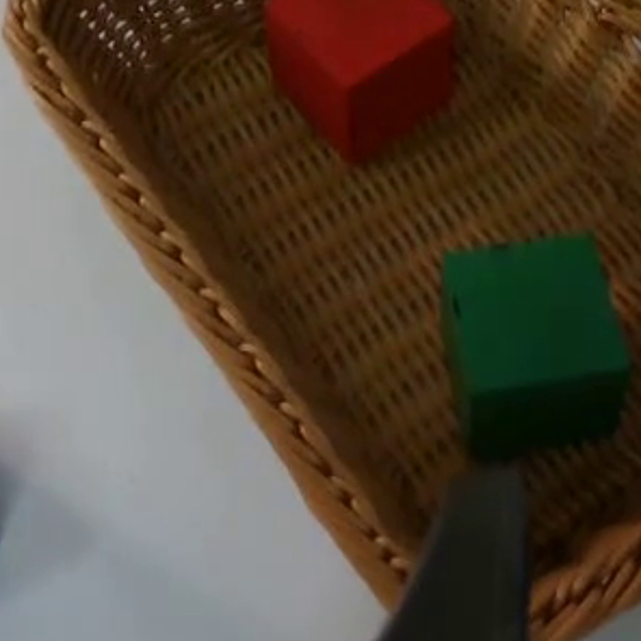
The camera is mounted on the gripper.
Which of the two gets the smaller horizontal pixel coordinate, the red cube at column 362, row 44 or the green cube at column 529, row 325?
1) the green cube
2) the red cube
2
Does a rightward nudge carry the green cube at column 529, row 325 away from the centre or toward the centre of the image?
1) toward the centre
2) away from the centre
2
